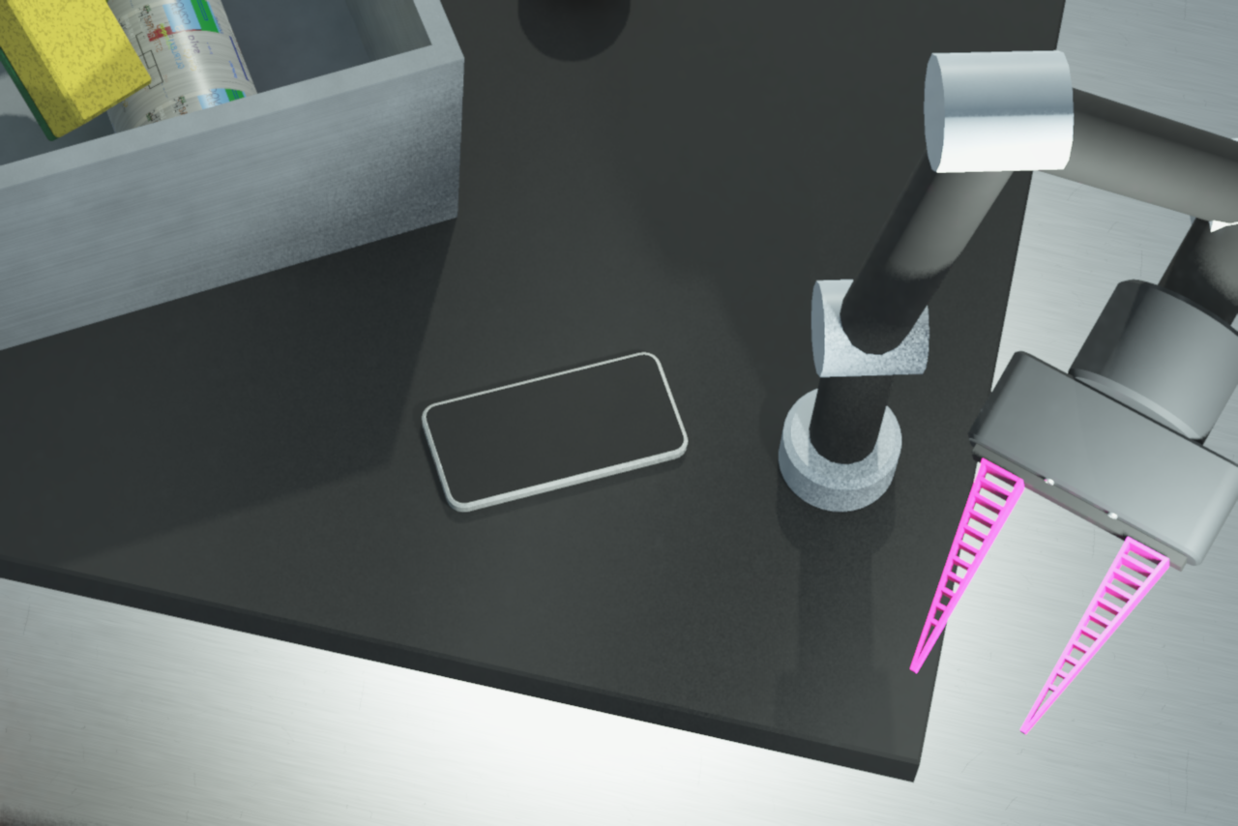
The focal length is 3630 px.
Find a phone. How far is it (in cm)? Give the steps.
Location: (553, 431)
Edge pixels: (434, 461), (673, 400)
Apparent size = √((673 − 434)² + (461 − 400)²) = 247 px
Actual size ≈ 14.5 cm
Depth = focal length × actual size ÷ apparent size = 3630 × 14.5 ÷ 247 = 213.1 cm
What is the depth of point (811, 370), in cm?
213.9
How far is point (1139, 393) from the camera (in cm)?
169.5
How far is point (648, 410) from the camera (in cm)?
211.1
